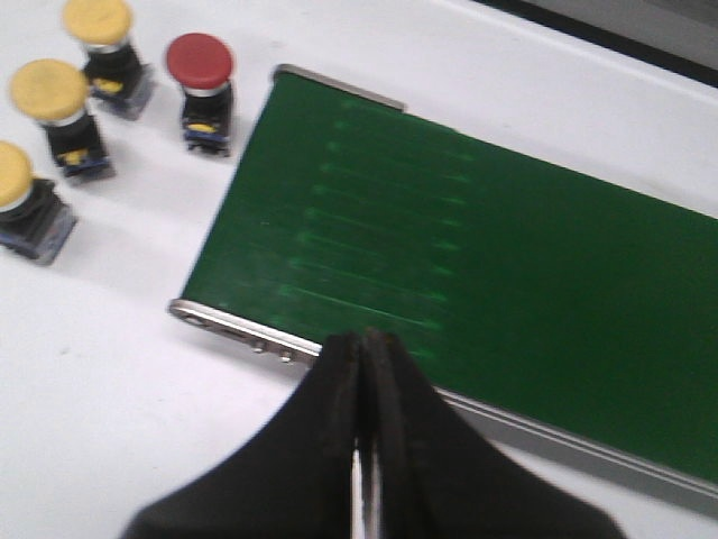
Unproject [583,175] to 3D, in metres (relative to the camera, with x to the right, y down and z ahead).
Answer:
(0.131, -0.040, 0.325)

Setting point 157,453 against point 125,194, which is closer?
point 157,453

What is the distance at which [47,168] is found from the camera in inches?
13.67

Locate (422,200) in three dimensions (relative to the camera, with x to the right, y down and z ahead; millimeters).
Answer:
(34, -24, 301)

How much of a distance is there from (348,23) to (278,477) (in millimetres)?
419

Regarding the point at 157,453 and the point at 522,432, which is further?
the point at 522,432

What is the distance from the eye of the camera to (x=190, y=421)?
0.987 ft

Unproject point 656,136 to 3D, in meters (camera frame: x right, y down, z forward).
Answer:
(0.234, -0.085, 0.437)

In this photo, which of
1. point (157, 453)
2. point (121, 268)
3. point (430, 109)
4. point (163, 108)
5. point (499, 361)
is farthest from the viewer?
point (430, 109)

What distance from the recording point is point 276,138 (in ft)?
0.994

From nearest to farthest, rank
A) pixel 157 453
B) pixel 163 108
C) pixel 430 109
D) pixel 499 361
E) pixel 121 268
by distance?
pixel 499 361 → pixel 157 453 → pixel 121 268 → pixel 163 108 → pixel 430 109

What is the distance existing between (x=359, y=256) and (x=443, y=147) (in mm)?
86

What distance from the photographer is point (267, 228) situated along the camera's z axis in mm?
280

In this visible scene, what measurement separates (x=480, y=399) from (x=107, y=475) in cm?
19.4

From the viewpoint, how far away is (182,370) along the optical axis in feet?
1.021

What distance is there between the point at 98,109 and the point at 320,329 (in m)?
0.229

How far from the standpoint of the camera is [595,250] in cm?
30.6

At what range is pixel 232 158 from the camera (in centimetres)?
37.2

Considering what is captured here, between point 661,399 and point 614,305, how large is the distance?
0.164 feet

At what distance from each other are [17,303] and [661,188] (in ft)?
1.436

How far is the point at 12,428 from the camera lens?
28.7 cm

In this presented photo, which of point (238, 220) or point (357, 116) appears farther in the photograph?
point (357, 116)

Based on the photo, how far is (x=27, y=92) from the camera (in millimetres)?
283
